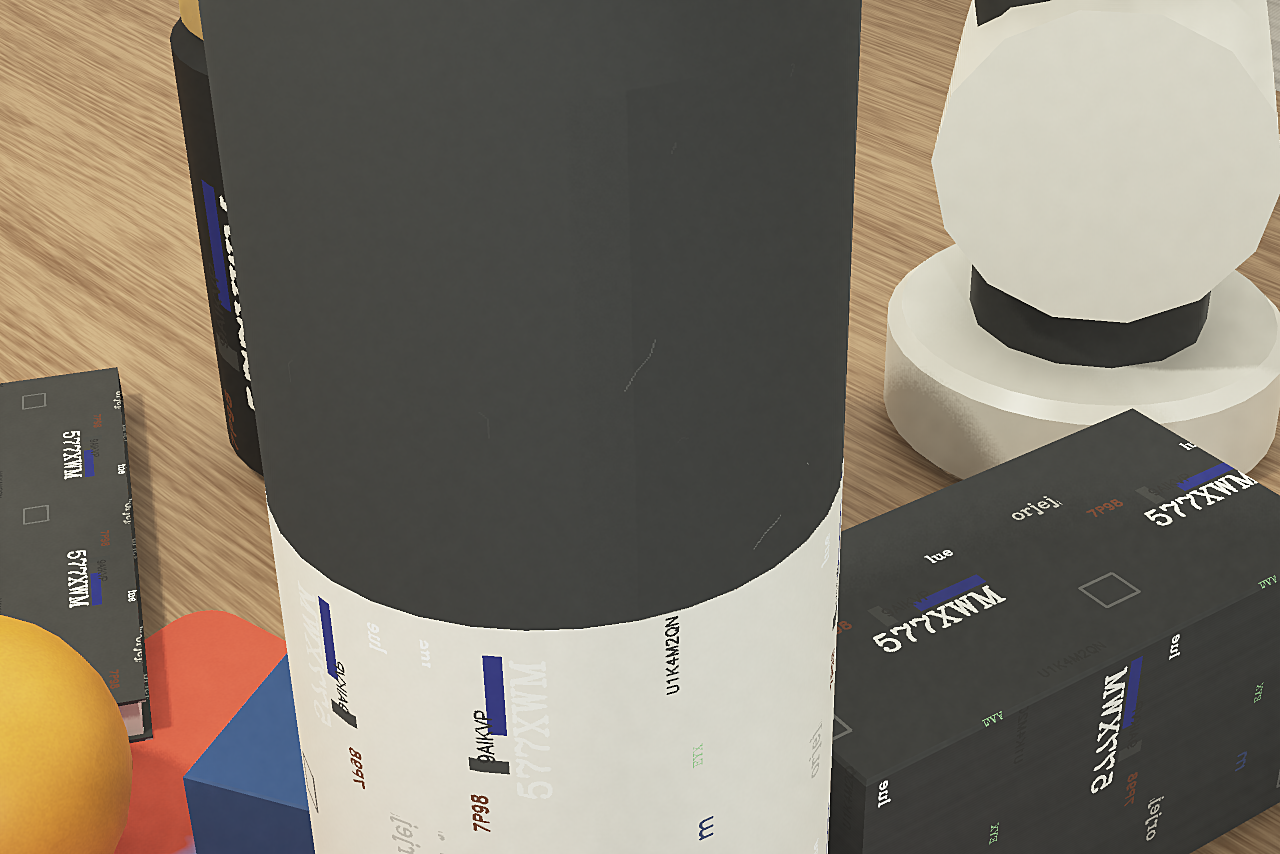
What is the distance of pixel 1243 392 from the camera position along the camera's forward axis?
56.6 cm

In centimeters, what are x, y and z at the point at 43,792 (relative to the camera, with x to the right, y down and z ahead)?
(-11.8, 7.3, 41.1)

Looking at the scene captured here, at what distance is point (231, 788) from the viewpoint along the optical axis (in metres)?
0.42

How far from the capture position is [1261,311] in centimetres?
59.9

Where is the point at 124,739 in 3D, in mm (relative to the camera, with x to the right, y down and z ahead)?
(-109, 66, 439)

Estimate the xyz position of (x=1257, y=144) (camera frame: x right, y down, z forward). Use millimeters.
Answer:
(154, -70, 516)

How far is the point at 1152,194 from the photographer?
0.53m

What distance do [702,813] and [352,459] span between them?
0.253 ft

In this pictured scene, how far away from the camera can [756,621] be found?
0.963 feet

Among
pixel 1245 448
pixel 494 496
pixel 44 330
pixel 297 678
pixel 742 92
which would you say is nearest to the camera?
pixel 742 92

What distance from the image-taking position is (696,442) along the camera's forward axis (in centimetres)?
27.0

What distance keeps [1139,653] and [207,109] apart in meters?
0.27

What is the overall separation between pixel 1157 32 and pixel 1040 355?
0.349 ft

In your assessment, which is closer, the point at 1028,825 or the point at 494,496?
the point at 494,496

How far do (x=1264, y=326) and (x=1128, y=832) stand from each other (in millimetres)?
205

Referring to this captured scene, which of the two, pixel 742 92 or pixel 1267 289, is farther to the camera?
pixel 1267 289

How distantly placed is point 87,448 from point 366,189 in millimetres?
359

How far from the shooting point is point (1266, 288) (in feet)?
2.24

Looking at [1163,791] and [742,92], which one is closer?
[742,92]

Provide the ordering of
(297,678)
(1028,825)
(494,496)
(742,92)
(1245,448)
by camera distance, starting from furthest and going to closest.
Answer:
(1245,448), (1028,825), (297,678), (494,496), (742,92)

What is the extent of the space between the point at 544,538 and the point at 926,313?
34.7cm

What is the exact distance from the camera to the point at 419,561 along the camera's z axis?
0.912ft

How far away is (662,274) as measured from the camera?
255mm
